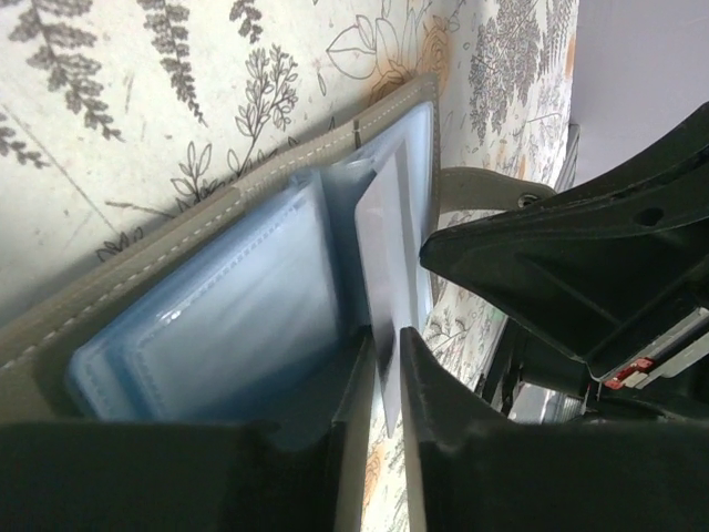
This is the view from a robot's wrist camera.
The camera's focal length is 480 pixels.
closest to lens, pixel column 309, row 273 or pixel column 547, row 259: pixel column 309, row 273
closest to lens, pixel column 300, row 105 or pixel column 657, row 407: pixel column 300, row 105
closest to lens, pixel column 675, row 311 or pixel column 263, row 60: pixel column 263, row 60
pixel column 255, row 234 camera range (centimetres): 9.7
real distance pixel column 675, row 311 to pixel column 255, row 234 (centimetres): 14.6
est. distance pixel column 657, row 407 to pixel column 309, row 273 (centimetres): 32.5
